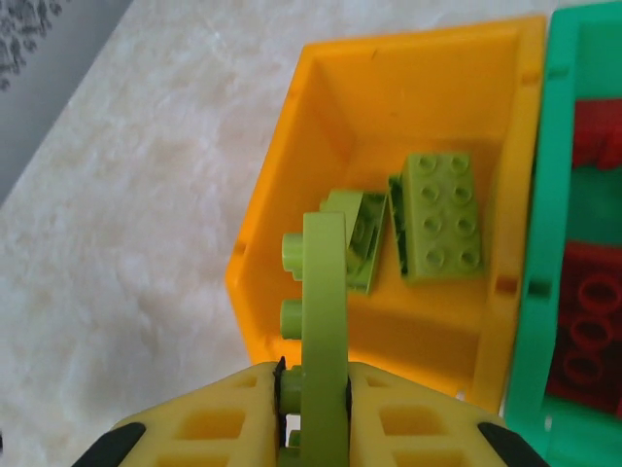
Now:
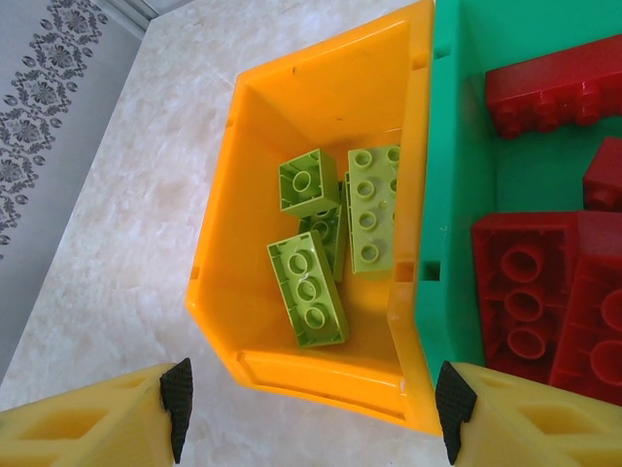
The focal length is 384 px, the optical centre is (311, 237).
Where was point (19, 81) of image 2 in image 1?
out of view
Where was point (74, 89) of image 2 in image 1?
[57, 12]
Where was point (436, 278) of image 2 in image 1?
[546, 297]
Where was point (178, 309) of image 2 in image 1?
[170, 280]
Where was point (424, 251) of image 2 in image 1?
[531, 269]
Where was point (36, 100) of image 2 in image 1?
[10, 14]
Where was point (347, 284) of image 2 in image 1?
[377, 283]
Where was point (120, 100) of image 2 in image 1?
[114, 38]
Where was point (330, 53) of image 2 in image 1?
[422, 46]
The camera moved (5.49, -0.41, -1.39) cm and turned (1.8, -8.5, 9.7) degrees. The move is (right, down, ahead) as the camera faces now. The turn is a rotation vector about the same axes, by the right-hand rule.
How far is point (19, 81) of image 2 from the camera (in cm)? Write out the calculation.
In image 1: out of view, so can't triangulate
Depth by eye ≈ 51.2 cm
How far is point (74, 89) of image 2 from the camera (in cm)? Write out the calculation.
In image 1: (57, 12)
Lens distortion: small
Corrected for the turn = (57, 12) rotated by (-1.8, 8.5, -9.7) degrees = (106, 83)
Shift in x = 106 - 74 = 32 px
Pixels from centre = 106 - 311 = -205 px
Depth = (focal length · move right - pixels from centre · move ahead) / shift = (384 · 5.49 - (-205) · (-1.39)) / 32 = (2108.16 - 284.95) / 32 = 1823.21 / 32 = 57.0 cm
